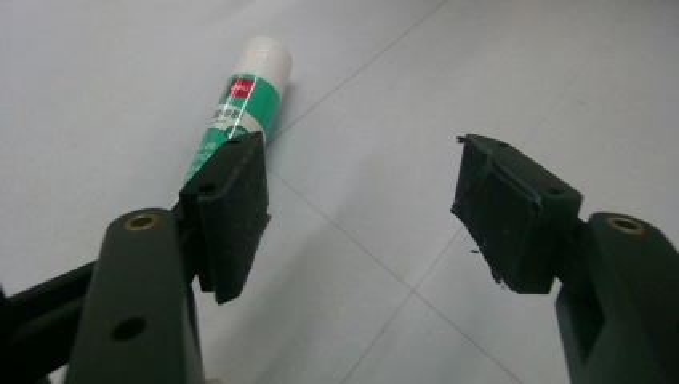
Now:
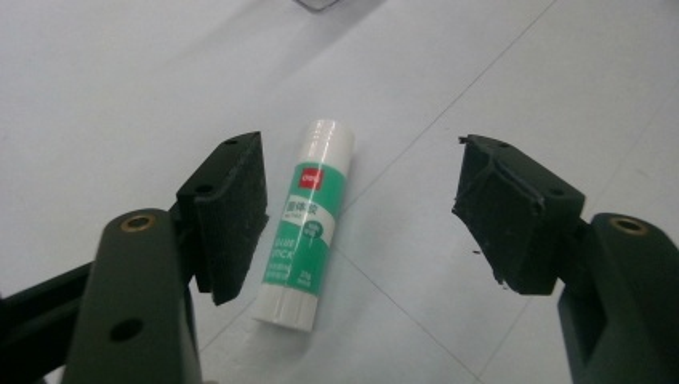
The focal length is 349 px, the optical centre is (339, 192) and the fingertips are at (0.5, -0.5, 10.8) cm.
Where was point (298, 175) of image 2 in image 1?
[228, 85]
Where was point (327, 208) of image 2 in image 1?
[258, 120]
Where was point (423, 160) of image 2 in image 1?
[365, 90]
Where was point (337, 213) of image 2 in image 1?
[270, 128]
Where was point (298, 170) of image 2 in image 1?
[229, 82]
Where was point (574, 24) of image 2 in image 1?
out of view
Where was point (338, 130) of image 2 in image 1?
[275, 48]
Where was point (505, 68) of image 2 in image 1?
[450, 11]
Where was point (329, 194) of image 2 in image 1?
[262, 107]
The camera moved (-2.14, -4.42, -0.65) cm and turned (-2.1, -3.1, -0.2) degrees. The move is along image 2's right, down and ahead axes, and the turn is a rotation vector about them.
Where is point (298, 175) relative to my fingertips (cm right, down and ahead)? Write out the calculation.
In image 1: (228, 85)
Lens distortion: small
Without the rotation = (228, 85) rotated by (2.1, 3.1, 0.2) degrees = (248, 72)
Disparity in y = 72 - 175 = -103 px
Pixels from centre = 72 - 192 = -120 px
Depth = (focal length * move down - pixels from centre * move ahead) / disparity = (349 * (-4.42) - (-120) * (-0.65)) / (-103) = (-1542.58 - 78) / (-103) = -1620.58 / (-103) = 15.7 cm
Right of the camera = (x - centre x) * depth / focal length = (298 - 339) * 15.7 / 349 = -1.8 cm
Down from the camera = (y - centre y) * depth / focal length = (175 - 192) * 15.7 / 349 = -0.8 cm
Offset = (right, down, depth) - fingertips = (-1.8, -0.8, 15.7) - (0.5, -0.5, 10.8) = (-2.3, -0.3, 4.9) cm
If I closed now, would that point be between the fingertips? no
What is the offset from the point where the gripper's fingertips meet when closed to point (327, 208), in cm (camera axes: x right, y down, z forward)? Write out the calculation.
In image 1: (258, 120)
Lens distortion: small
Without the rotation = (258, 120) rotated by (2.1, 3.1, 0.2) degrees = (277, 107)
Disparity in y = 107 - 208 = -101 px
Pixels from centre = 107 - 192 = -85 px
Depth = (focal length * move down - pixels from centre * move ahead) / disparity = (349 * (-4.42) - (-85) * (-0.65)) / (-101) = (-1542.58 - 55.25) / (-101) = -1597.83 / (-101) = 15.8 cm
Right of the camera = (x - centre x) * depth / focal length = (327 - 339) * 15.8 / 349 = -0.5 cm
Down from the camera = (y - centre y) * depth / focal length = (208 - 192) * 15.8 / 349 = 0.7 cm
Offset = (right, down, depth) - fingertips = (-0.5, 0.7, 15.8) - (0.5, -0.5, 10.8) = (-1.0, 1.2, 5.0) cm
If I closed now, would that point be between the fingertips? no
